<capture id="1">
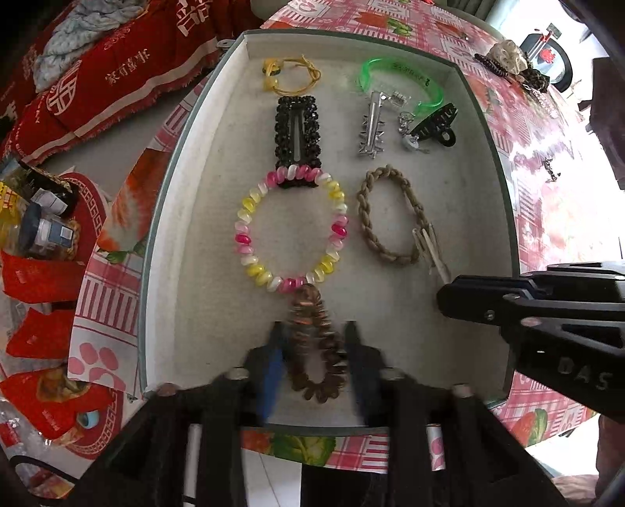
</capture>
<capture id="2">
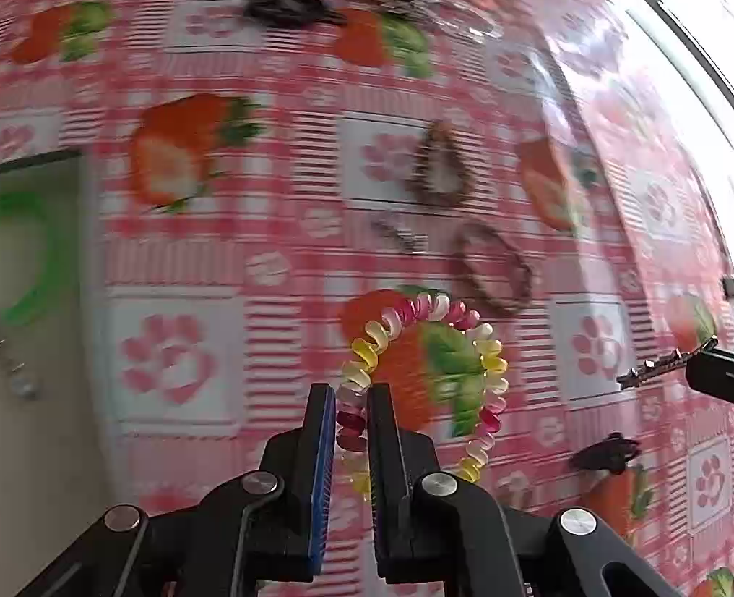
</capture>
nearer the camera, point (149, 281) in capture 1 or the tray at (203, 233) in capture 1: Point (149, 281) in capture 1
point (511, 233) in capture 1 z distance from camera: 11.6 cm
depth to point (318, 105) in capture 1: 15.3 cm
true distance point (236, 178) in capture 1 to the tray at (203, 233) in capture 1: 4.1 cm
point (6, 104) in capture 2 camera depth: 21.1 cm
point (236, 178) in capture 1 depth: 14.2 cm
